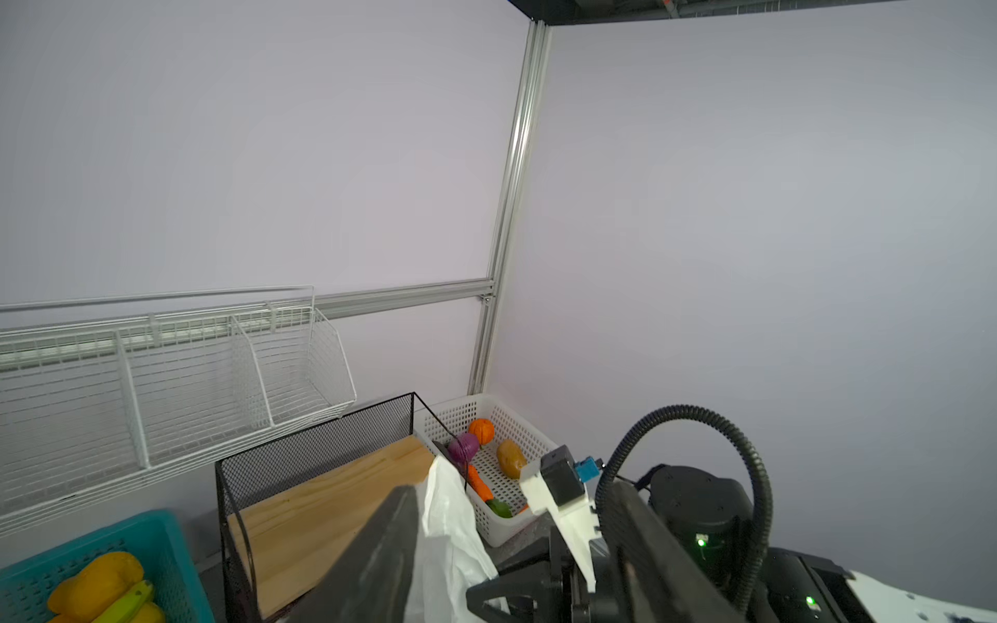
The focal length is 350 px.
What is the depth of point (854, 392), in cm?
51.7
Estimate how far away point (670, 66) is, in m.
0.63
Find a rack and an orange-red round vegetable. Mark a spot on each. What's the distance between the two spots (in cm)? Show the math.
Rack: pixel (133, 398), depth ≈ 34.9 cm
Orange-red round vegetable: pixel (483, 429), depth ≈ 90.6 cm
Gap in the image plane ≈ 38.0 cm
Depth gap = 90.6 - 34.9 = 55.7 cm
Straight-line distance = √(gap in the image plane² + depth gap²) = √(38.0² + 55.7²) = 67.4 cm
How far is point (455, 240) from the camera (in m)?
0.78
